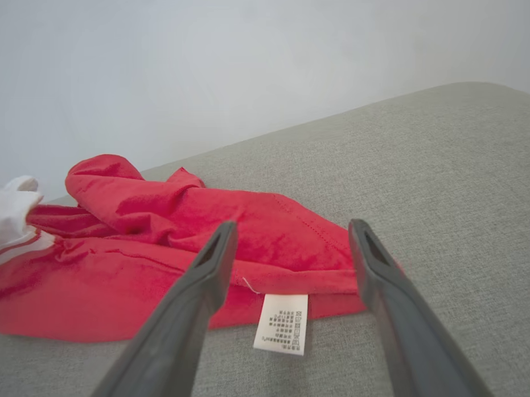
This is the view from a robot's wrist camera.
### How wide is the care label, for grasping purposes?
Approximately 2.8 cm.

